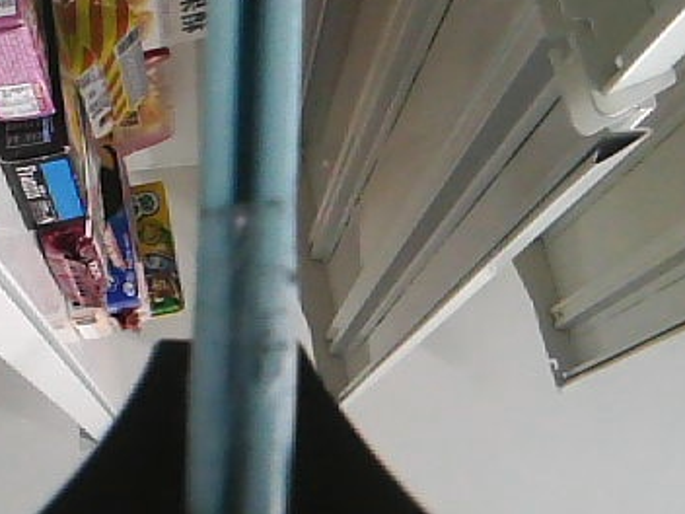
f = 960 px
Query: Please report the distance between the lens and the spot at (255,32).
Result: 84 mm
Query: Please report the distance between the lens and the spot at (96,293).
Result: 704 mm
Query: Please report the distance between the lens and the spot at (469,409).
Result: 1345 mm
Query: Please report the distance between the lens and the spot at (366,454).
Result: 88 mm
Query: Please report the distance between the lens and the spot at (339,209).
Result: 1061 mm
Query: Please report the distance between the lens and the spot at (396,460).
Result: 1321 mm
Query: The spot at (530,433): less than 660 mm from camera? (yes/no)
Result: no
